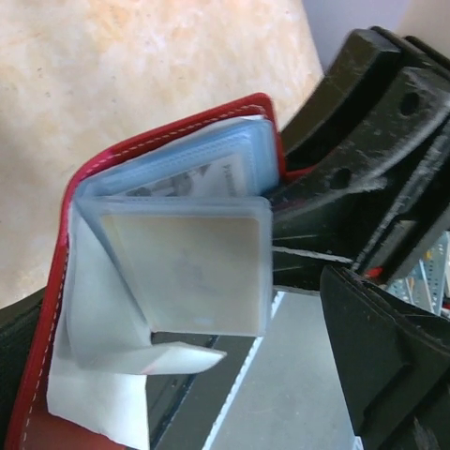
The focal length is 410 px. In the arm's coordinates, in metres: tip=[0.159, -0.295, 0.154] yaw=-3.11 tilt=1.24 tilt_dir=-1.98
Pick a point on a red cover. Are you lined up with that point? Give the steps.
Red cover: pixel (57, 430)
Going straight down, the gripper lands at: (19, 280)
Offset right in the picture ≈ -0.050 m (measured in the arm's xy plane; from this camera angle, the point appears right of the landing spot)
Offset up in the picture ≈ -0.043 m
Picture right, in the arm's axes = (cos(yaw), sin(yaw)) = (cos(-3.11), sin(-3.11)) = (-1.000, -0.032)
Picture up, in the arm's axes = (-sin(yaw), cos(yaw)) = (0.032, -1.000)
Move = offset right * picture right + offset up * picture up = -0.050 * (-1.000, -0.032) + (-0.043) * (0.032, -1.000) = (0.049, 0.045) m
Goal = tip + move = (0.159, -0.295) + (0.049, 0.045) = (0.208, -0.250) m
Distance to move = sqrt(0.049^2 + 0.045^2) = 0.067 m
Lined up (within 0.02 m)? 0.067 >= 0.02, so no
